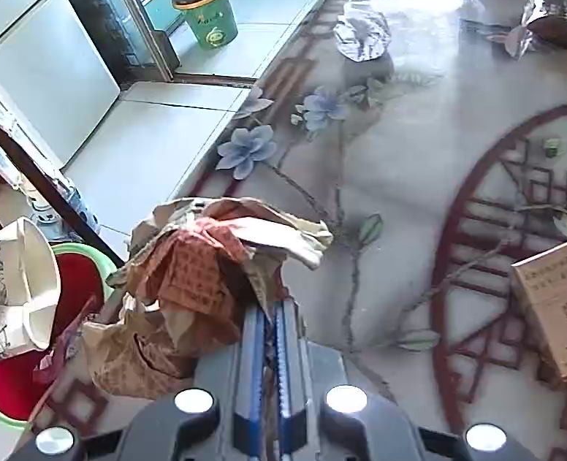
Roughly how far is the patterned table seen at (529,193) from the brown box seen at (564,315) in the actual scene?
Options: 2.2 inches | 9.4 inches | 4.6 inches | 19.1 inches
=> 4.6 inches
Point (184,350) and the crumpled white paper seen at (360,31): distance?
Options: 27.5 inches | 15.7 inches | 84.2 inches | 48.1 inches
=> 15.7 inches
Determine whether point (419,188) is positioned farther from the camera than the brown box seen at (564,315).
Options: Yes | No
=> Yes
